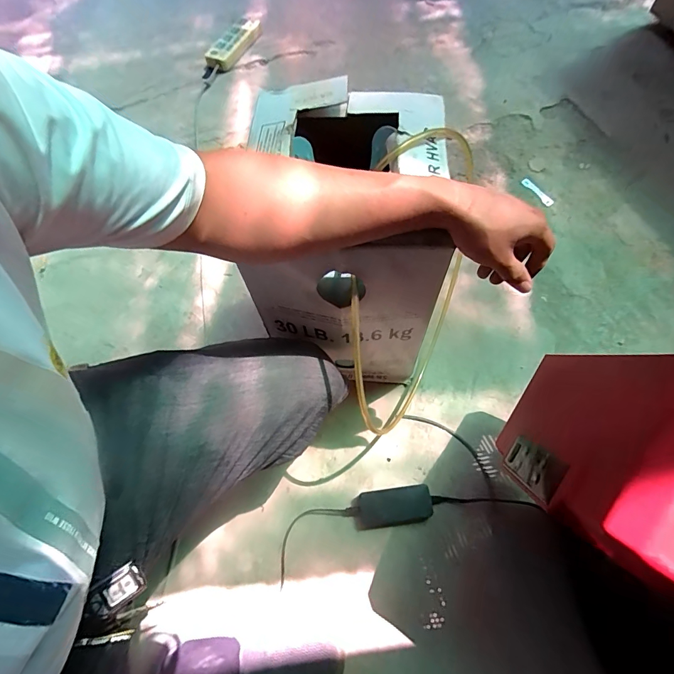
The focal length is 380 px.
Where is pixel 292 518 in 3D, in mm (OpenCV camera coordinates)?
(-79, 319, 675)

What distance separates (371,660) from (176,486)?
1.438 feet

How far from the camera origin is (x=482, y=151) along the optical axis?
984 millimetres

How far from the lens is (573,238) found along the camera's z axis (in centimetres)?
87.7

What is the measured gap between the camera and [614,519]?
0.964ft

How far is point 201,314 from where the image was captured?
2.723ft

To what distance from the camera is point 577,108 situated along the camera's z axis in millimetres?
1000

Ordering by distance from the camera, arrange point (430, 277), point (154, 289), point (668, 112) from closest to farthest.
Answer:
point (430, 277) → point (154, 289) → point (668, 112)

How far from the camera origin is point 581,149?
956mm

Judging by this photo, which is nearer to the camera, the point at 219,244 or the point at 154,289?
the point at 219,244

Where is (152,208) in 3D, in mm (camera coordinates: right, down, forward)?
(-135, -94, 282)

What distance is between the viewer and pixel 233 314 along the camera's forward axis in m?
0.831

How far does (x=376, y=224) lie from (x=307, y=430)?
0.284m

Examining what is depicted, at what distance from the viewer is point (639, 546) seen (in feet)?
0.922

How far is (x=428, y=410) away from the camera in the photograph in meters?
0.734

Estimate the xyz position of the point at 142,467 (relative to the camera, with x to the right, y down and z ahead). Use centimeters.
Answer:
(-21.0, 14.1, 41.7)

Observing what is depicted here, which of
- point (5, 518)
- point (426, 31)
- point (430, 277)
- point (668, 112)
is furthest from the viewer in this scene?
point (426, 31)

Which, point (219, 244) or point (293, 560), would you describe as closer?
point (219, 244)

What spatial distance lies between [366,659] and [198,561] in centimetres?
31.0

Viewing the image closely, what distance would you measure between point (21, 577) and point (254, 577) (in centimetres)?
50.8

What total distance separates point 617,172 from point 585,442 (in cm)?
84.0

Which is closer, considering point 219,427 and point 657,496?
point 657,496

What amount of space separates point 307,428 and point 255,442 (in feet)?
0.244
